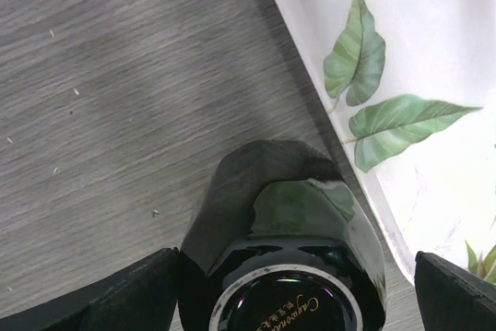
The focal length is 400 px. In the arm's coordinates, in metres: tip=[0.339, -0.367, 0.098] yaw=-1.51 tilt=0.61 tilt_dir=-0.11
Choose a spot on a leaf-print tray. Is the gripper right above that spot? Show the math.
Leaf-print tray: at (466, 98)
Where the gripper would land: (296, 258)
Offset right in the image ≈ 0.097 m
Offset up in the image ≈ 0.059 m
Image right, in the arm's axes = (cos(yaw), sin(yaw)) = (cos(-1.51), sin(-1.51)) = (0.061, -0.998)
Image up, in the arm's axes = (-sin(yaw), cos(yaw)) = (0.998, 0.061)
Move = offset right * image right + offset up * image up = 0.097 * (0.061, -0.998) + 0.059 * (0.998, 0.061) = (0.065, -0.093) m
Goal = tip + move = (0.339, -0.367) + (0.065, -0.093) = (0.404, -0.460) m
Length of the move = sqrt(0.065^2 + (-0.093)^2) = 0.113 m
Lined up (within 0.02 m)? 0.113 >= 0.02, so no
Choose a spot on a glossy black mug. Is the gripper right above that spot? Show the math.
Glossy black mug: at (286, 310)
Where the gripper would land: (296, 258)
Offset right in the image ≈ -0.006 m
Offset up in the image ≈ -0.002 m
Image right, in the arm's axes = (cos(yaw), sin(yaw)) = (cos(-1.51), sin(-1.51)) = (0.061, -0.998)
Image up, in the arm's axes = (-sin(yaw), cos(yaw)) = (0.998, 0.061)
Move = offset right * image right + offset up * image up = -0.006 * (0.061, -0.998) + (-0.002) * (0.998, 0.061) = (-0.002, 0.006) m
Goal = tip + move = (0.339, -0.367) + (-0.002, 0.006) = (0.337, -0.361) m
Length of the move = sqrt((-0.002)^2 + 0.006^2) = 0.006 m
Lined up (within 0.02 m)? 0.006 < 0.02, so yes
